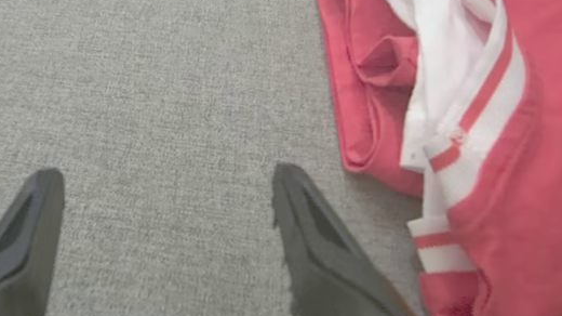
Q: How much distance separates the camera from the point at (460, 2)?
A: 18.3 centimeters.
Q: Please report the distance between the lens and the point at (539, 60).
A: 19.1 centimeters.
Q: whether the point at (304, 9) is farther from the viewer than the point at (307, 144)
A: Yep.
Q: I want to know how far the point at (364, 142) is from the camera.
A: 18.0 centimeters.
